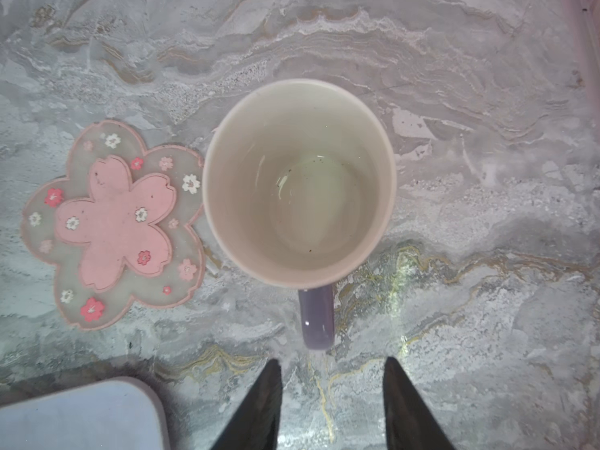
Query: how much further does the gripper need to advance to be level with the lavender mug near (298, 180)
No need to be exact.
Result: ~14 centimetres.
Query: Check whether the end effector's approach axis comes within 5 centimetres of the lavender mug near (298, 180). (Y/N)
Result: Y.
